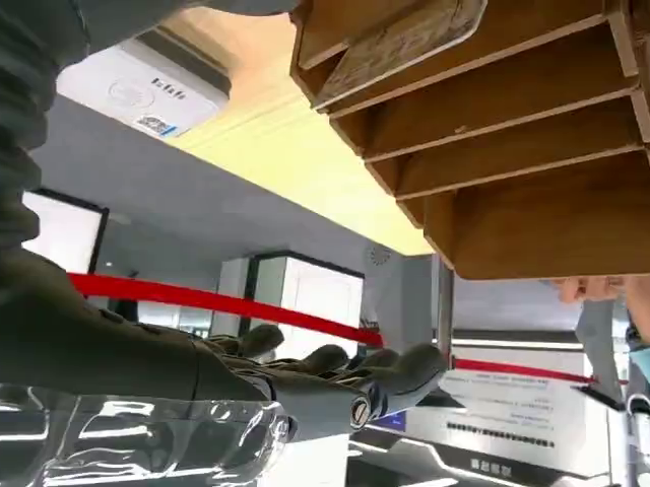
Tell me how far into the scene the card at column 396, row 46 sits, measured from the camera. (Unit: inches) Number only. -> 4.8
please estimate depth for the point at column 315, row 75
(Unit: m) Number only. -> 0.170
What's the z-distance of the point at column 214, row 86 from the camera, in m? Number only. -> 0.286
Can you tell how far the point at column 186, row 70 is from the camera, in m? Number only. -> 0.271
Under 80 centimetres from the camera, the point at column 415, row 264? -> no
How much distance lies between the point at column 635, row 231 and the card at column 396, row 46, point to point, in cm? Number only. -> 12.5
